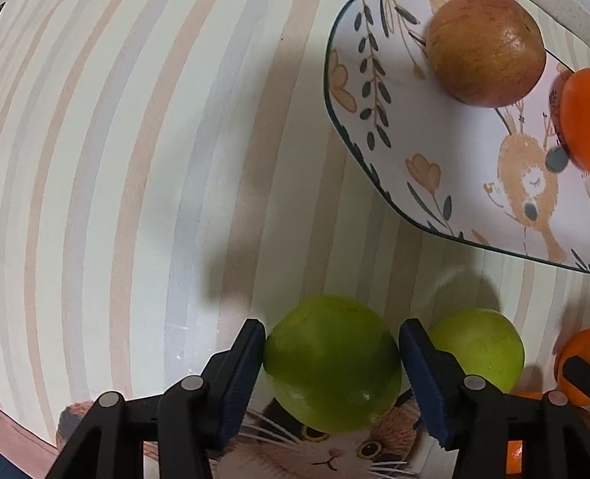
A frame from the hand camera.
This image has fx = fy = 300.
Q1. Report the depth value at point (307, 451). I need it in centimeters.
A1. Approx. 14.1 centimeters.

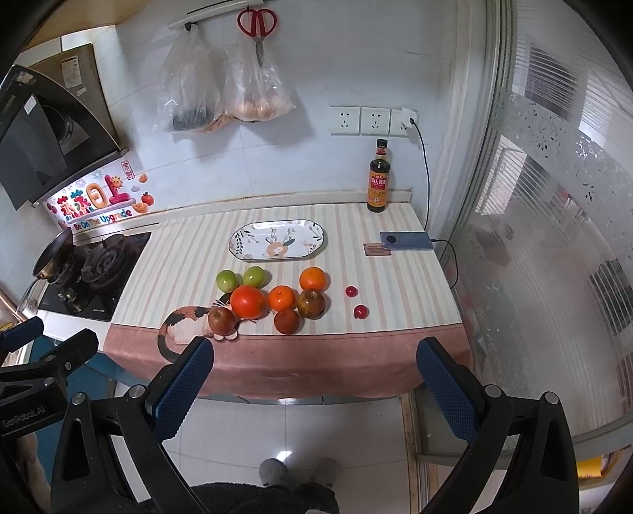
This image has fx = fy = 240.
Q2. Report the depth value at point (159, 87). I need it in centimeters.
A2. Approx. 37.3 centimeters.

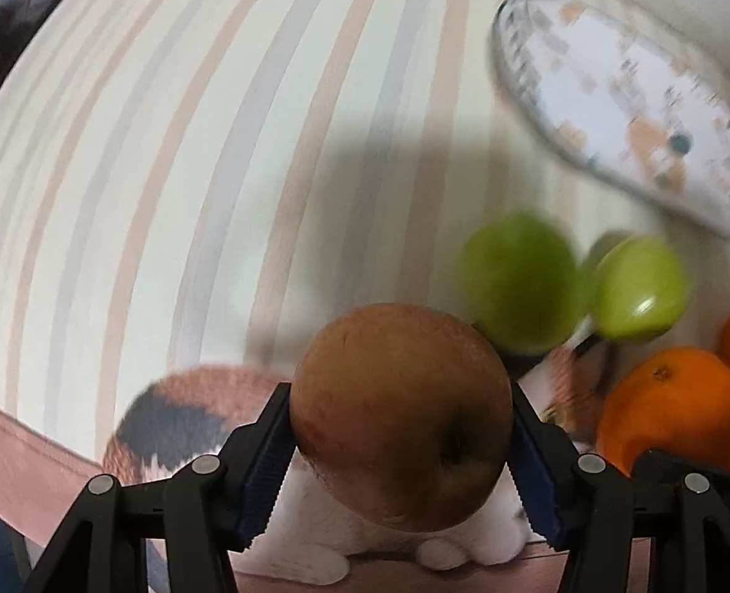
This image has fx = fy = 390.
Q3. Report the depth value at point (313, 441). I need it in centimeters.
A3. Approx. 9.3 centimeters.

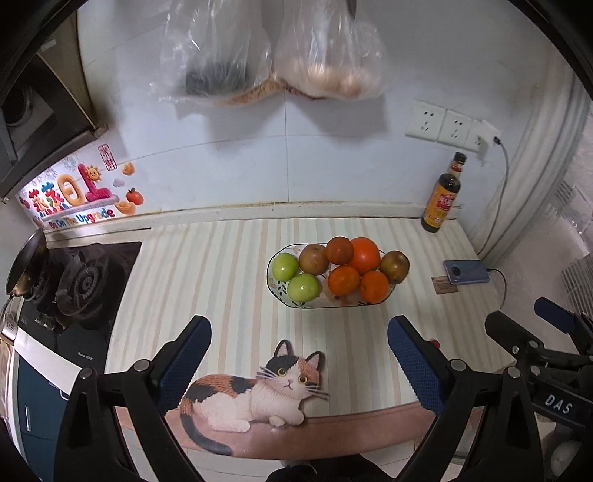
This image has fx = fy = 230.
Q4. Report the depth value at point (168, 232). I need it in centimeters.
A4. Approx. 57.3 centimeters.

